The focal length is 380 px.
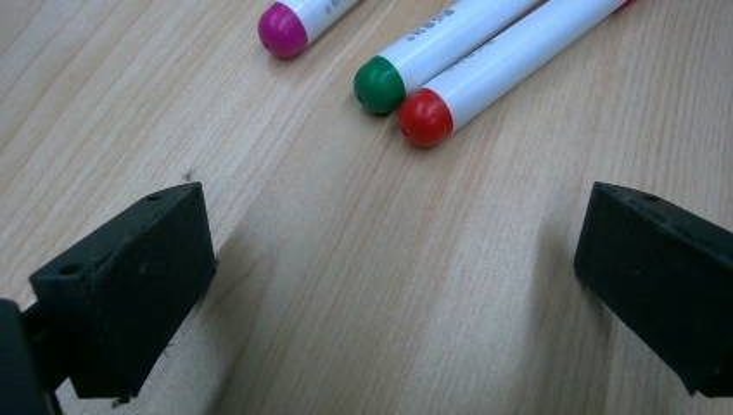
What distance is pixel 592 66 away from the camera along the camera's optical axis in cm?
12.1

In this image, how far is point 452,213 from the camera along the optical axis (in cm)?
10.1

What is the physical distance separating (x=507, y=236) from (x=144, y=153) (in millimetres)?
104

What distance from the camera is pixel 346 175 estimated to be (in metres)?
0.10

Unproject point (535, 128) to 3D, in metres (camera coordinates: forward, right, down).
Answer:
(0.112, 0.050, -0.024)

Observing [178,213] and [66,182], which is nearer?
[178,213]

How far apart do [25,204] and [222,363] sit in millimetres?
71

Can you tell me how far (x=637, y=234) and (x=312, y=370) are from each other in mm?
72

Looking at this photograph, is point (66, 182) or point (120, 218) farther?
point (66, 182)

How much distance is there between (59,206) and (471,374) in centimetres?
11.4

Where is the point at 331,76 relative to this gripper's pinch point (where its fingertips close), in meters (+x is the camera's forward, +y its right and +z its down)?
(0.006, -0.021, -0.043)

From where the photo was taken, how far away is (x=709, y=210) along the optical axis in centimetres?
10.2

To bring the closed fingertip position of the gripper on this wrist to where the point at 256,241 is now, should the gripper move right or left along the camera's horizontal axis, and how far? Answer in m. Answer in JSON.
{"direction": "left", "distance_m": 0.038}

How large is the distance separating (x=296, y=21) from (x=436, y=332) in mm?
94

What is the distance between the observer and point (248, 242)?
9.7 centimetres

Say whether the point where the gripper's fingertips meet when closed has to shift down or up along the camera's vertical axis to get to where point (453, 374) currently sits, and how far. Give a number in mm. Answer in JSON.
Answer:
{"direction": "down", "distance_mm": 36}

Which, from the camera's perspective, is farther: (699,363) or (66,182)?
(66,182)

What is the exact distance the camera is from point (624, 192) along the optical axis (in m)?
0.07

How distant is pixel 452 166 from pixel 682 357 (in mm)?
64

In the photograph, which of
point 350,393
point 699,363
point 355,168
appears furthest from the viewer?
point 355,168

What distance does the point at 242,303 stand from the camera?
0.299 feet

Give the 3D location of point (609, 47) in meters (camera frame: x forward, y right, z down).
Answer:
(0.124, 0.081, -0.054)

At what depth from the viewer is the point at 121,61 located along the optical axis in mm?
120

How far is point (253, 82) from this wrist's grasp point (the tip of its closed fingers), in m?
0.06

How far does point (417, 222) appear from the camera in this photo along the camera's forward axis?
0.10 meters

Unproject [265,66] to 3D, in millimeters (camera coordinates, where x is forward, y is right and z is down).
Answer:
(119, -32, -45)

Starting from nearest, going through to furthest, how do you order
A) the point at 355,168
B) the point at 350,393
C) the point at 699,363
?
the point at 699,363, the point at 350,393, the point at 355,168
